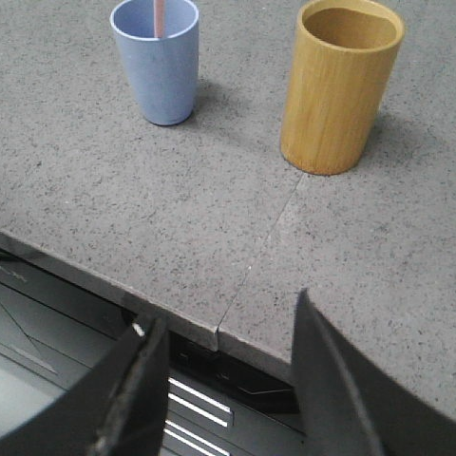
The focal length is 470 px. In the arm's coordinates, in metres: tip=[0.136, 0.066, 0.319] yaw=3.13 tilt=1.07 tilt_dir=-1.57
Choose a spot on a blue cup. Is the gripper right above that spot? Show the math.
Blue cup: pixel (160, 66)
Going straight down, the gripper lands: below the image
Error right in the image: about -0.058 m
Error up in the image: about 0.319 m
Image right, in the arm's axes = (cos(yaw), sin(yaw)) = (cos(3.13), sin(3.13)) = (-1.000, 0.012)
Image up, in the arm's axes = (-sin(yaw), cos(yaw)) = (-0.012, -1.000)
Move = error right * image right + error up * image up = -0.058 * (-1.000, 0.012) + 0.319 * (-0.012, -1.000) = (0.054, -0.320) m
Target = tip + move = (0.136, 0.066) + (0.054, -0.320) = (0.190, -0.254) m
Distance to move = sqrt(0.054^2 + (-0.320)^2) = 0.325 m
Lined up (within 0.02 m)? 0.325 >= 0.02, so no
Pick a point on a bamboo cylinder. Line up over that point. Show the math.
Bamboo cylinder: pixel (332, 127)
Going straight down, the gripper lands: below the image
Error right in the image: about 0.088 m
Error up in the image: about 0.261 m
Image right, in the arm's axes = (cos(yaw), sin(yaw)) = (cos(3.13), sin(3.13)) = (-1.000, 0.012)
Image up, in the arm's axes = (-sin(yaw), cos(yaw)) = (-0.012, -1.000)
Move = error right * image right + error up * image up = 0.088 * (-1.000, 0.012) + 0.261 * (-0.012, -1.000) = (-0.091, -0.260) m
Target = tip + move = (0.136, 0.066) + (-0.091, -0.260) = (0.045, -0.194) m
Distance to move = sqrt((-0.091)^2 + (-0.260)^2) = 0.275 m
Lined up already (within 0.02 m)? 0.275 >= 0.02, so no
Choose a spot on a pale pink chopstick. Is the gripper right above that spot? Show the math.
Pale pink chopstick: pixel (160, 28)
Going straight down, the gripper lands: below the image
Error right in the image: about -0.055 m
Error up in the image: about 0.331 m
Image right, in the arm's axes = (cos(yaw), sin(yaw)) = (cos(3.13), sin(3.13)) = (-1.000, 0.012)
Image up, in the arm's axes = (-sin(yaw), cos(yaw)) = (-0.012, -1.000)
Move = error right * image right + error up * image up = -0.055 * (-1.000, 0.012) + 0.331 * (-0.012, -1.000) = (0.051, -0.332) m
Target = tip + move = (0.136, 0.066) + (0.051, -0.332) = (0.187, -0.266) m
Distance to move = sqrt(0.051^2 + (-0.332)^2) = 0.336 m
Lined up (within 0.02 m)? 0.336 >= 0.02, so no
